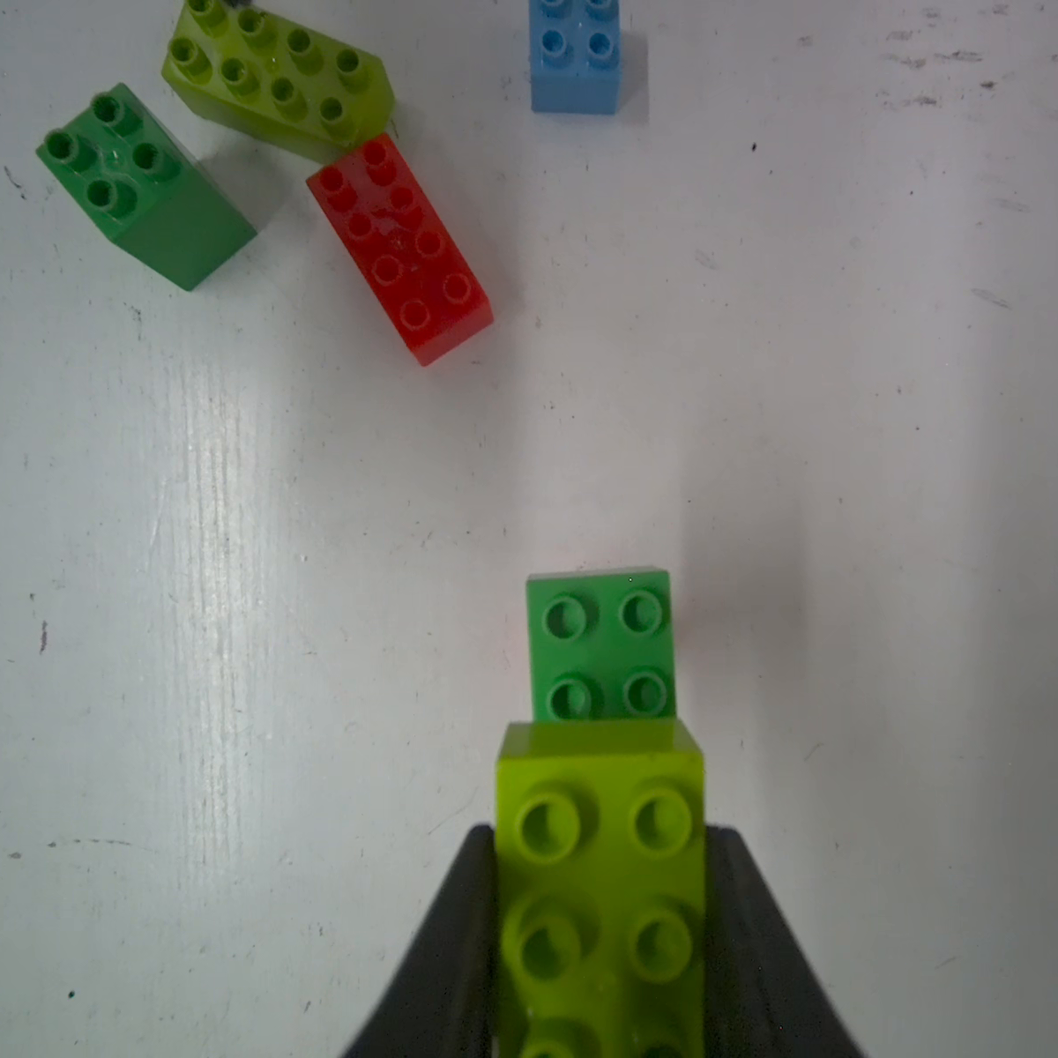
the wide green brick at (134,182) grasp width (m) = 0.032
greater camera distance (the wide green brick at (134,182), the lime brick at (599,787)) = wide green brick
